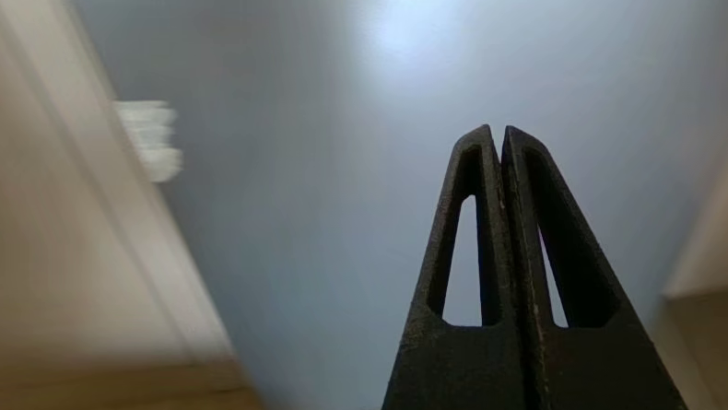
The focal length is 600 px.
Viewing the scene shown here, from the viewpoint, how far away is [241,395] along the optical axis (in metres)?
1.062

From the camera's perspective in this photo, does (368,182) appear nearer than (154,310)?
Yes

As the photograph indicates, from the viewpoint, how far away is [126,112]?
1.697 ft

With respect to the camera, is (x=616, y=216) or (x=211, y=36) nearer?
(x=211, y=36)

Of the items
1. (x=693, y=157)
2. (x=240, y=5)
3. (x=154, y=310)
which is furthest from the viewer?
(x=154, y=310)

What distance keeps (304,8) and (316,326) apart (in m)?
0.454

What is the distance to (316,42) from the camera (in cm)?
48.0

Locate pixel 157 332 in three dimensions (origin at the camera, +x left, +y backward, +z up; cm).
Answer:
(29.2, -91.6, -18.1)

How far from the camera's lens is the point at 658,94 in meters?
0.547

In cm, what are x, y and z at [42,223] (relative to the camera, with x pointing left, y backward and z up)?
(35.7, -72.4, -1.9)

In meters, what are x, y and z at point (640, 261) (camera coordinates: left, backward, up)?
(-0.373, -0.764, -0.077)

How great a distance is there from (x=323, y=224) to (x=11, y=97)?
0.314 metres

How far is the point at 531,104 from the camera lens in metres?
0.544

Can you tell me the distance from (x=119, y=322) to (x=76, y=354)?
0.108 meters

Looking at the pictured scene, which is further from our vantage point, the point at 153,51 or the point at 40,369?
the point at 40,369

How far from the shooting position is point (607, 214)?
0.679m

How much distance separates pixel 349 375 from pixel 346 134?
1.545 ft

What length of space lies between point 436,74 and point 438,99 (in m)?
0.028

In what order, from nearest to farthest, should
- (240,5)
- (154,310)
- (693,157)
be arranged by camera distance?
(240,5)
(693,157)
(154,310)

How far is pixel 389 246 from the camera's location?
2.235 feet

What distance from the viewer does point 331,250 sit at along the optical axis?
0.677m

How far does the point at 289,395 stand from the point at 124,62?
608 mm

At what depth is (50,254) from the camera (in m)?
0.765
